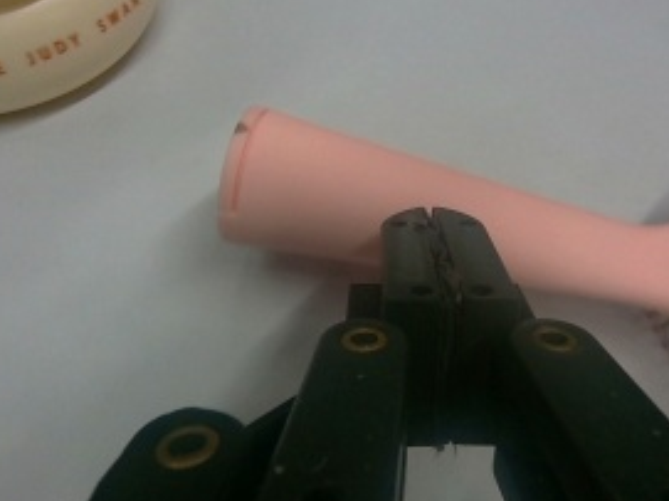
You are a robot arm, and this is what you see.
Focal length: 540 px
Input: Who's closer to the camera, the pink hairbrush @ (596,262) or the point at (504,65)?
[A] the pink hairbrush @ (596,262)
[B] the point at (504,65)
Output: [A] the pink hairbrush @ (596,262)
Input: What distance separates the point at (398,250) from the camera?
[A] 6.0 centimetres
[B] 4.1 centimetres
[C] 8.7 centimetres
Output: [C] 8.7 centimetres
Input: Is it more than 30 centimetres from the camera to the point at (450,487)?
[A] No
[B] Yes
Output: [A] No
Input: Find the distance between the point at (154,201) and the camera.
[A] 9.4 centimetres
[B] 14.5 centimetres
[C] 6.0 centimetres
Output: [B] 14.5 centimetres
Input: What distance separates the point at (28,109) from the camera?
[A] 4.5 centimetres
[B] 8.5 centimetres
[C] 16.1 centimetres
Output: [C] 16.1 centimetres
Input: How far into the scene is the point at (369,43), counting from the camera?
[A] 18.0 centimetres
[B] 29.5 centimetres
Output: [A] 18.0 centimetres
